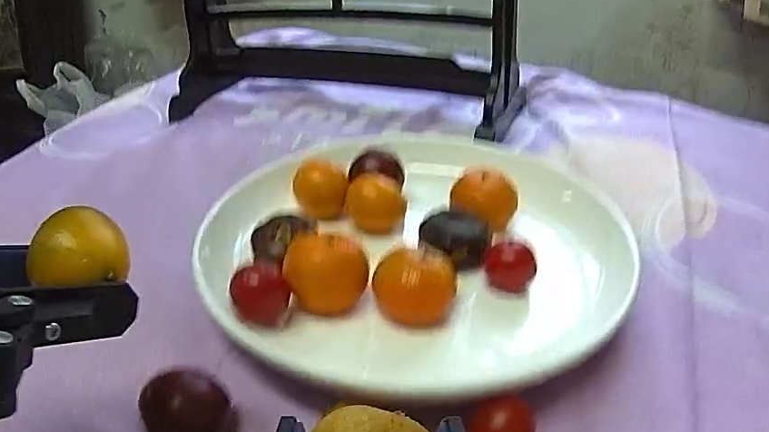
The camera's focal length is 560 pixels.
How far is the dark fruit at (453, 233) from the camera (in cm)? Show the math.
Actual size ≈ 4.0 cm
Endpoints: (429, 216), (483, 254)
Size in the image = √((483 - 429)² + (254 - 216)²) = 66 px
Depth = focal length · actual size / size in the image = 560 · 4.0 / 66 = 33.9 cm
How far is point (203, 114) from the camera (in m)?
0.573
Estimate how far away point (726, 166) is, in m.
0.416
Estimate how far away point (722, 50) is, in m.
0.851
